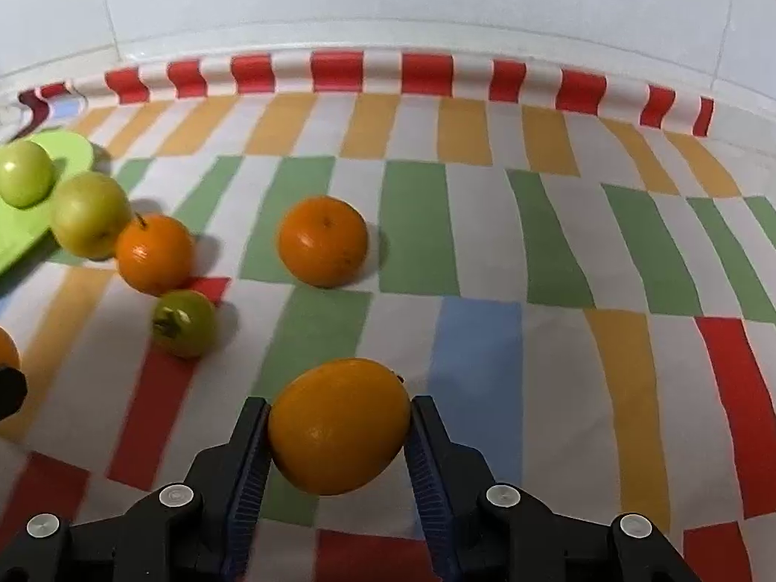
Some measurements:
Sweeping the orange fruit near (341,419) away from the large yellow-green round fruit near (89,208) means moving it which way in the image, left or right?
Right.
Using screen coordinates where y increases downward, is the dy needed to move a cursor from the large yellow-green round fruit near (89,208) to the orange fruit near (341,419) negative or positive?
Positive.
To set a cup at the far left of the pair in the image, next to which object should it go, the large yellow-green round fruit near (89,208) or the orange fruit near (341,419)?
The large yellow-green round fruit.
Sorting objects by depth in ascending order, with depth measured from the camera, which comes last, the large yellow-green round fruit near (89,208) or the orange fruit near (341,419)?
The large yellow-green round fruit.
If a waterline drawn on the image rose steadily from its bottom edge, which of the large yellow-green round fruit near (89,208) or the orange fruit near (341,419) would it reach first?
The orange fruit.
